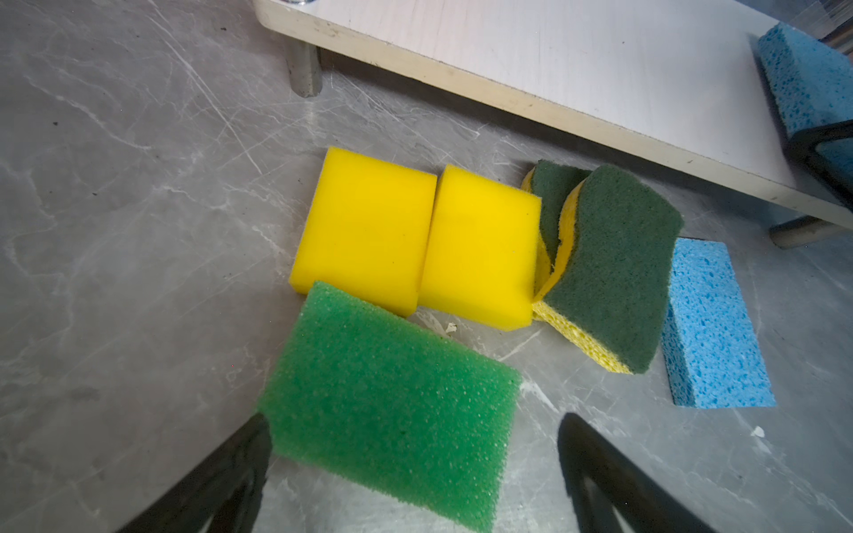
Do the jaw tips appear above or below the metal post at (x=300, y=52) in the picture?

Below.

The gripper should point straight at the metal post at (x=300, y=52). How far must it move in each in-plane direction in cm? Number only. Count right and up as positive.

[-7.2, 11.4]

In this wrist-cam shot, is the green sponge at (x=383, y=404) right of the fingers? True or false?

False.

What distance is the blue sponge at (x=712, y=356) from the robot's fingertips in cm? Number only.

25.3

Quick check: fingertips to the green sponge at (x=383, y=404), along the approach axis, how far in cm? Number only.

3.3

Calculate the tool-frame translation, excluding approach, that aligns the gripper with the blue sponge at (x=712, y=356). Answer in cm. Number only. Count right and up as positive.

[22.1, -7.0]

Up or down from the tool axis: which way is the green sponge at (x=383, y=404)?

down

